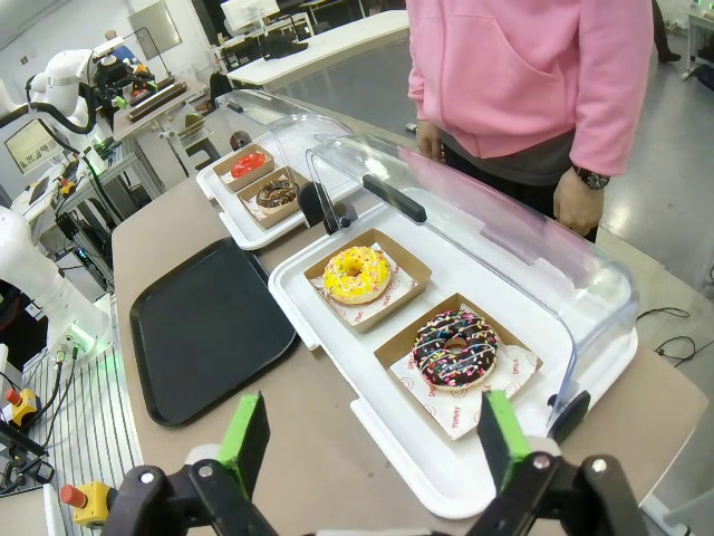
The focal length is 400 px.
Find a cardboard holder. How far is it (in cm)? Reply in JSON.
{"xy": [420, 273], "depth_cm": 53.7}
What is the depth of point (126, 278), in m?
0.792
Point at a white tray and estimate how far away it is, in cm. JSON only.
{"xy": [447, 474], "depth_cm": 35.9}
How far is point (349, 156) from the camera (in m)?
0.463
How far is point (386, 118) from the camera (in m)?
2.683
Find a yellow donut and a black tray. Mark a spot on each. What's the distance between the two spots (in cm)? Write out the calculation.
Yellow donut: at (358, 273), depth ≈ 56.4 cm
Black tray: at (209, 326), depth ≈ 61.1 cm
Difference in the image plane ≈ 25.3 cm
Depth difference = 61.1 - 56.4 = 4.7 cm
Distance = √(difference in the image plane² + depth difference²) = √(25.3² + 4.7²) = 25.7 cm
